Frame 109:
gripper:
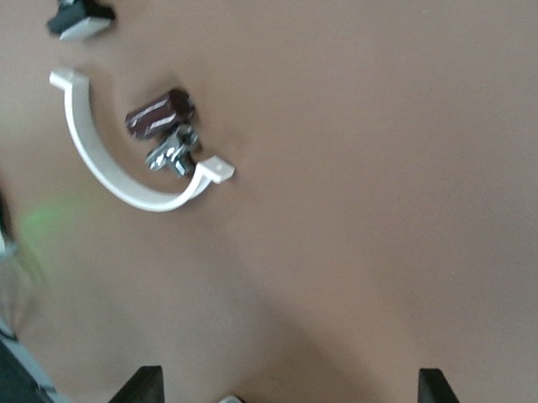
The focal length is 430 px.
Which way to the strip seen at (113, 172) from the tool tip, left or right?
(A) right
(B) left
B
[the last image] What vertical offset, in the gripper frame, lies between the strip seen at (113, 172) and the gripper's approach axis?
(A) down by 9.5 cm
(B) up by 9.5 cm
B
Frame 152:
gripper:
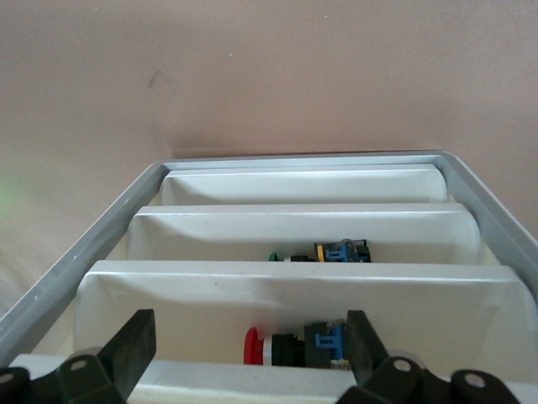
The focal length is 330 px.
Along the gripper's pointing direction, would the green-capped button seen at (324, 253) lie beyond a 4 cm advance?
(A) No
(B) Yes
B
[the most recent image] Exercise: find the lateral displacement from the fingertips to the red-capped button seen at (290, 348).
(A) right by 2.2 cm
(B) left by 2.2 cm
A
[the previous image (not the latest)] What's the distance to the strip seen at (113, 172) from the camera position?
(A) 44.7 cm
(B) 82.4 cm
A
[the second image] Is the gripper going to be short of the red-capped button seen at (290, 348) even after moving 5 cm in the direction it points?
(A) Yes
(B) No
B
